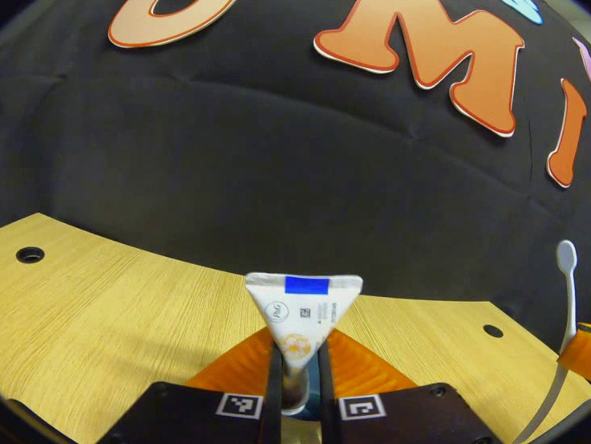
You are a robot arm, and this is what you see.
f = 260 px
the spot at pixel (418,169) distance to camera (millimeters):
370
the spot at pixel (342,376) distance to camera (millimeters):
84
the spot at pixel (120,260) distance to camera (millimeters):
371
